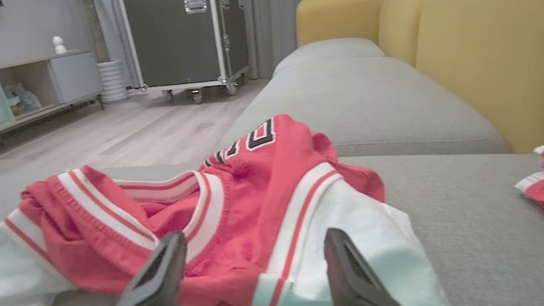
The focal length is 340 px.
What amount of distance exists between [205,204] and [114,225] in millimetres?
62

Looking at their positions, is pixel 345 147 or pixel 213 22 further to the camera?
pixel 213 22

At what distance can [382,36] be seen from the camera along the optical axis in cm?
242.1

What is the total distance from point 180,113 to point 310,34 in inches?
46.42

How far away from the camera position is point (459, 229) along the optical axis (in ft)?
0.92

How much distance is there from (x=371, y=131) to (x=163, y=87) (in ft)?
8.10

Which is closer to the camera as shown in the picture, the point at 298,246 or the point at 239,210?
the point at 298,246

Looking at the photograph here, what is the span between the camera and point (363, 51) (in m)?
1.93

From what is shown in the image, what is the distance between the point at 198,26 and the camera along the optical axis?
2.65 metres

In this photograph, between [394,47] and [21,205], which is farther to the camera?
[394,47]

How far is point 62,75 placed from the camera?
8.508ft

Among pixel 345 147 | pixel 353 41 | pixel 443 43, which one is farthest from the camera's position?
pixel 353 41

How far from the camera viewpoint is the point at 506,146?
0.64 m

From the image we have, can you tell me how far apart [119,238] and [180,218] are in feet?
0.15

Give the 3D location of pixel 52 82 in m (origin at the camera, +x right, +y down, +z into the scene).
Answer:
(-1.626, -0.523, 2.532)

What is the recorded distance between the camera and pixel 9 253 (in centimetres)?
21.9

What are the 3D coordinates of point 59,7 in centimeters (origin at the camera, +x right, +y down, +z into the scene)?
(-185.6, -127.1, 308.5)

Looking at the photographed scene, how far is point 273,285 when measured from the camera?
0.17m

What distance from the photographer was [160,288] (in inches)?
3.11

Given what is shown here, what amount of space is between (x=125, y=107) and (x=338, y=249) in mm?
3249

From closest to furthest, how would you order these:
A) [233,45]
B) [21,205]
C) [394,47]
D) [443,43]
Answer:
[21,205] → [443,43] → [394,47] → [233,45]

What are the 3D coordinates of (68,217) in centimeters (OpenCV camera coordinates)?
(-14.0, 4.3, 22.1)

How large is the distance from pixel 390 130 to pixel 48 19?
3.29m
